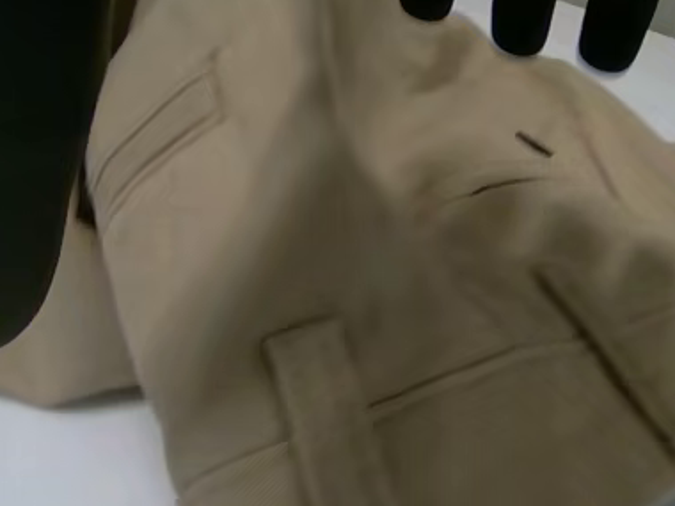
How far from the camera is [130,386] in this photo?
0.794ft

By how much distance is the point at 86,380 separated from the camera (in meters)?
0.24

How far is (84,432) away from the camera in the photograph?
22.8 centimetres

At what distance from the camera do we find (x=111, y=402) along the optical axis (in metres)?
0.24

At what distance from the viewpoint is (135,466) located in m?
0.22
